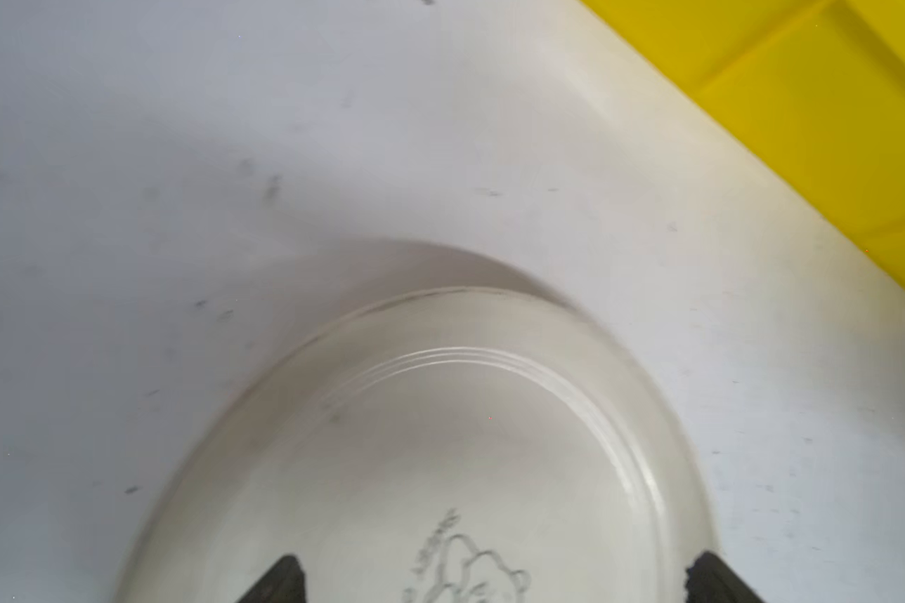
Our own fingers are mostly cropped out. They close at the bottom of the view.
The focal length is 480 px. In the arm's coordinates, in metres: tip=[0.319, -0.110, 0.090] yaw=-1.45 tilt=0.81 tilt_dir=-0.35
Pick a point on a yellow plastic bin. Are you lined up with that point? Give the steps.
Yellow plastic bin: pixel (845, 114)
Spot straight below the gripper: (390, 517)
Offset right in the picture: about 0.208 m
Offset up in the picture: about 0.170 m
Picture right, in the arm's axes = (cos(yaw), sin(yaw)) = (cos(-1.45), sin(-1.45)) = (0.121, -0.993)
Picture up, in the arm's axes = (-sin(yaw), cos(yaw)) = (0.993, 0.121)
Move = offset right * picture right + offset up * picture up = 0.208 * (0.121, -0.993) + 0.170 * (0.993, 0.121) = (0.194, -0.186) m
Target = tip + move = (0.319, -0.110) + (0.194, -0.186) = (0.513, -0.296) m
Distance to move = sqrt(0.194^2 + (-0.186)^2) = 0.269 m
Lined up (within 0.02 m)? 0.269 >= 0.02, so no
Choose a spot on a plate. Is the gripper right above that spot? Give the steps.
Plate: pixel (443, 449)
Spot straight below the gripper: (390, 517)
Offset right in the picture: about 0.018 m
Offset up in the picture: about 0.021 m
Picture right, in the arm's axes = (cos(yaw), sin(yaw)) = (cos(-1.45), sin(-1.45)) = (0.121, -0.993)
Picture up, in the arm's axes = (-sin(yaw), cos(yaw)) = (0.993, 0.121)
Move = offset right * picture right + offset up * picture up = 0.018 * (0.121, -0.993) + 0.021 * (0.993, 0.121) = (0.023, -0.015) m
Target = tip + move = (0.319, -0.110) + (0.023, -0.015) = (0.342, -0.125) m
Distance to move = sqrt(0.023^2 + (-0.015)^2) = 0.027 m
Lined up (within 0.02 m)? 0.027 >= 0.02, so no
